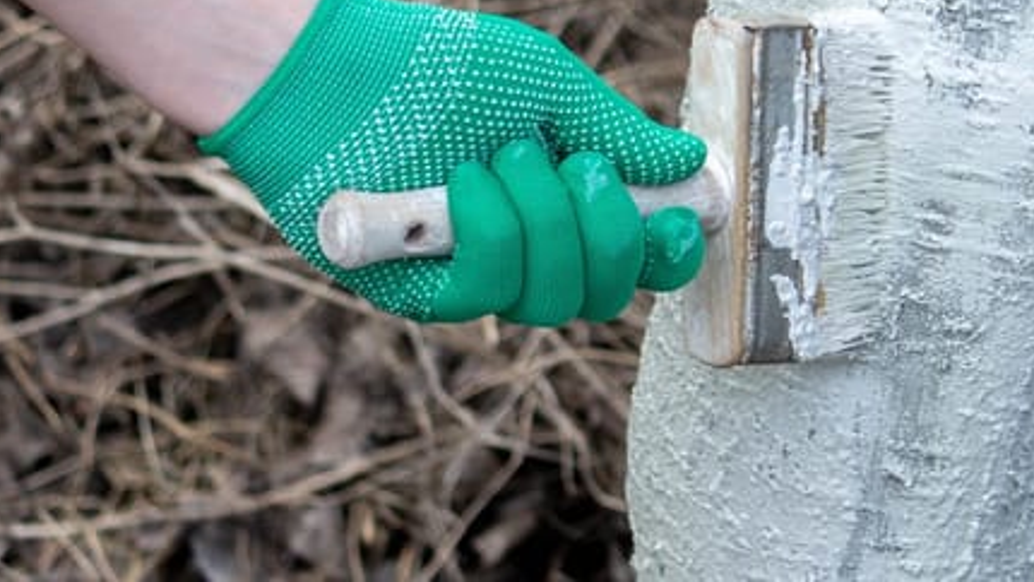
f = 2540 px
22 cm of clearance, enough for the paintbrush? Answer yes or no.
Yes.
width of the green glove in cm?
Close to 10.4 cm.
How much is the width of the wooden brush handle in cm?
It's about 2.0 cm across.
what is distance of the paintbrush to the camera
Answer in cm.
89.0 cm, roughly.
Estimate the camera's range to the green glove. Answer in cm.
It's 85.9 cm away.
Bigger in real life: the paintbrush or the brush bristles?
I'd go with the paintbrush.
